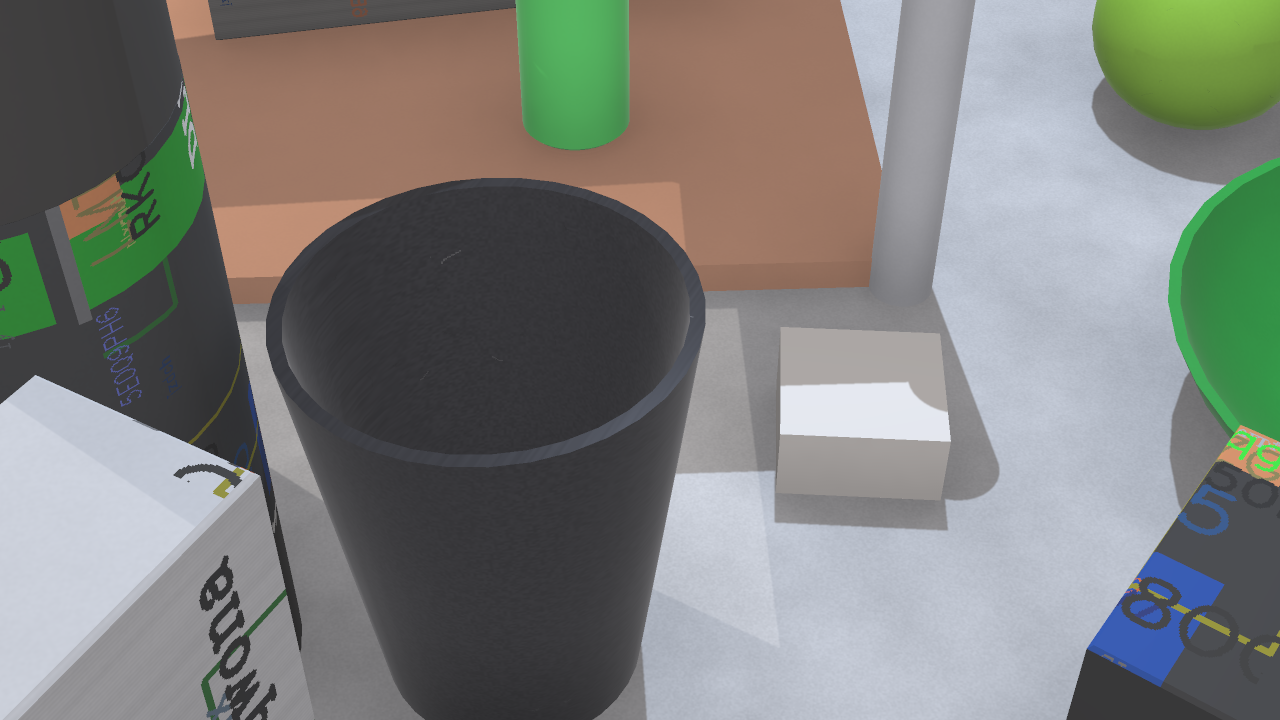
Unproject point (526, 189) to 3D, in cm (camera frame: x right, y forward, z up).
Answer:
(-2.3, 34.8, 3.5)

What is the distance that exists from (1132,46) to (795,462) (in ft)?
0.617

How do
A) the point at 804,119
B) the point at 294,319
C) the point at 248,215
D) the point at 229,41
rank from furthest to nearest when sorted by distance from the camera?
the point at 229,41 → the point at 804,119 → the point at 248,215 → the point at 294,319

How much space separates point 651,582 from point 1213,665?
4.67 inches

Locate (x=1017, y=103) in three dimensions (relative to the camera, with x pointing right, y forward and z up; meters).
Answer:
(0.122, 0.547, 0.083)

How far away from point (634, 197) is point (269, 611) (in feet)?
0.971

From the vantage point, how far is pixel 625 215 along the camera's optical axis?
0.341 meters

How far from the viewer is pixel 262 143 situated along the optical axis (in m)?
0.515

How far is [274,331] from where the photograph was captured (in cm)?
31.5

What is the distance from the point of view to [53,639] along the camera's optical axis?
0.598 feet

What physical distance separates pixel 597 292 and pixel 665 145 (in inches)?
6.57

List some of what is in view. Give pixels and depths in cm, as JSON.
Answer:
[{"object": "block", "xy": [861, 414], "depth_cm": 41.2}]

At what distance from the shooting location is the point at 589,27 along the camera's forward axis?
483 mm

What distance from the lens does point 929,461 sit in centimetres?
41.0

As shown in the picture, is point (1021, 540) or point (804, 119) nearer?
point (1021, 540)

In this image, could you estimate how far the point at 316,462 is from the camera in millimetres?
314

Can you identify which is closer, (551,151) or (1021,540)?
(1021,540)

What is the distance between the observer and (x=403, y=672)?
1.181 ft
